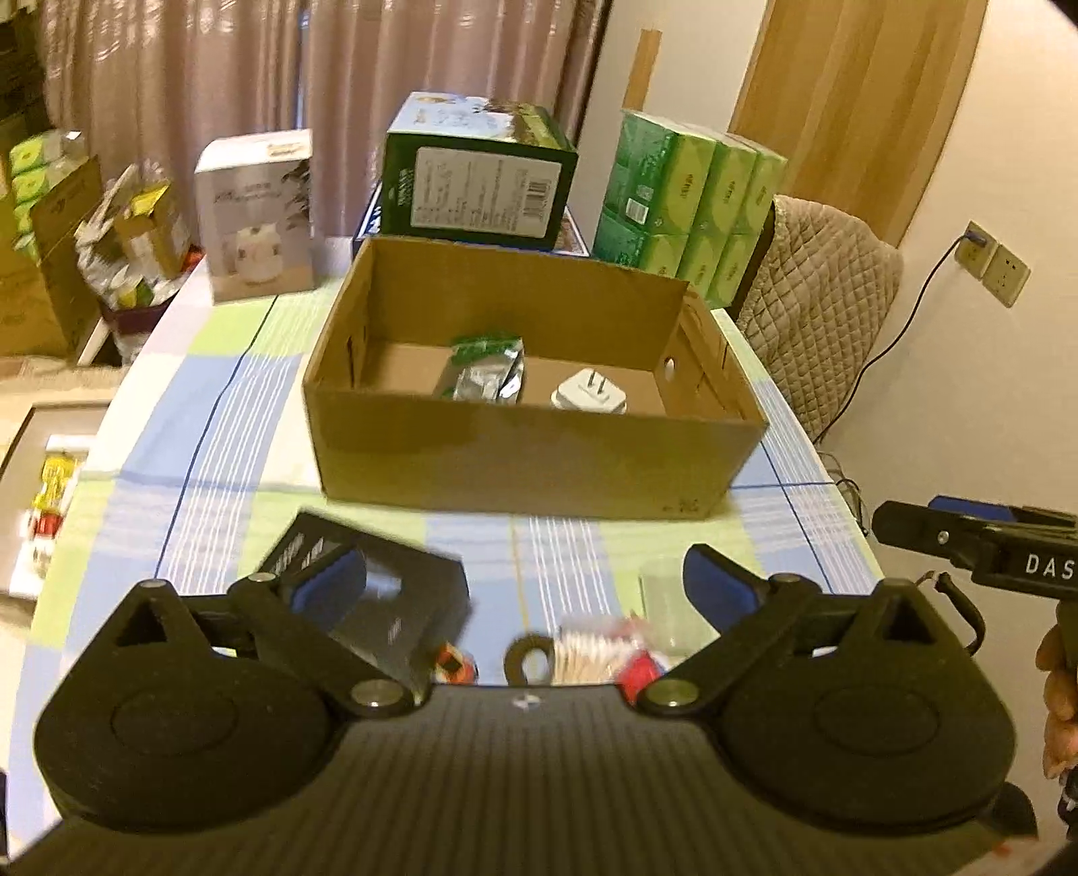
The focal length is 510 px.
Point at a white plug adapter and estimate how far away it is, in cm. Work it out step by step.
Position in the image: (588, 395)
Opposite edges: (557, 387), (624, 393)
Apparent span = sqrt((624 - 557)^2 + (393 - 387)^2) = 67 px
Physical span ≈ 6.8 cm
Distance from the camera = focal length * physical span / apparent span = 510 * 6.8 / 67 = 51.8 cm
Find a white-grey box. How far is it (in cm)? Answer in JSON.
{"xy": [260, 216], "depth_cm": 46.3}
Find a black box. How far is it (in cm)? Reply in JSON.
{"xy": [398, 607], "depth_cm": 26.8}
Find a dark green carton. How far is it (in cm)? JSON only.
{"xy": [476, 182], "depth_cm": 47.5}
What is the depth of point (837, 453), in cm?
100.5
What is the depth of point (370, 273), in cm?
43.7
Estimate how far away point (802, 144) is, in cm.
63.1
